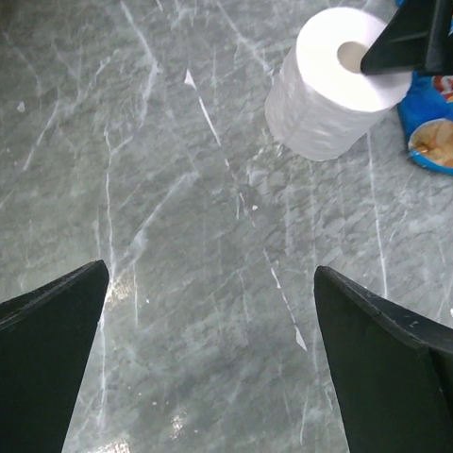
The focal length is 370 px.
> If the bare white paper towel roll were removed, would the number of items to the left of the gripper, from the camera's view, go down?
no
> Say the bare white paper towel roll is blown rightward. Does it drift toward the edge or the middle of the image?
the edge
